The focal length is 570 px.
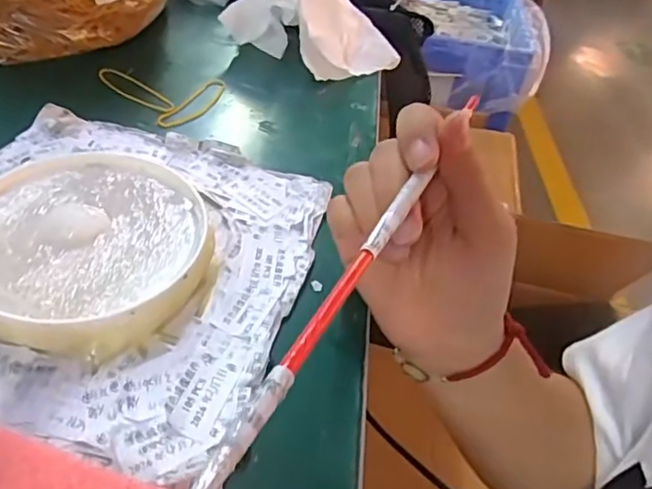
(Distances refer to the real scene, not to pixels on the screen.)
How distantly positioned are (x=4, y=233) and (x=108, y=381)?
0.311 feet

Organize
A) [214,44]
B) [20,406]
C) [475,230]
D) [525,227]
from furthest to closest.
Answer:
1. [525,227]
2. [214,44]
3. [475,230]
4. [20,406]

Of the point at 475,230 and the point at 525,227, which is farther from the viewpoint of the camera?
the point at 525,227

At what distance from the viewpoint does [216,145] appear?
0.357 metres

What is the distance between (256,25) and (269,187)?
0.206 meters

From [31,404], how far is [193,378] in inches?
2.44

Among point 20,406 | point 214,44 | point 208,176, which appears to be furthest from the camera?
point 214,44

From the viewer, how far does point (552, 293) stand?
958 mm

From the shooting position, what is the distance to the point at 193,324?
0.256 m

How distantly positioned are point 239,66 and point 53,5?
15.1cm

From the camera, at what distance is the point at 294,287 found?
284 mm

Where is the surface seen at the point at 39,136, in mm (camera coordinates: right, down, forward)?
(-179, -67, 336)

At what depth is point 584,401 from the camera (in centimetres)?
38.3

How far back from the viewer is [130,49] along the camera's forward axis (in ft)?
1.460

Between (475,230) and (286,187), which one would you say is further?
(286,187)

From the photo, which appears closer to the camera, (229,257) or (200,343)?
(200,343)

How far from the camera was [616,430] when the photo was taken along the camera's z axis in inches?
13.63

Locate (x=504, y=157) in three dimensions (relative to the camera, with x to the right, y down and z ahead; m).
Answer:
(0.328, -0.166, 1.102)

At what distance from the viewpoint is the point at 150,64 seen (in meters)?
0.447

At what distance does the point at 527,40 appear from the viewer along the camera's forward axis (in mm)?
1341

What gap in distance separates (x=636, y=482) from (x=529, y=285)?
64.6 centimetres

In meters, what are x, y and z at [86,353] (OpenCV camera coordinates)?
(-0.099, 0.044, 0.234)

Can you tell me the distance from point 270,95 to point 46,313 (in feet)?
0.828
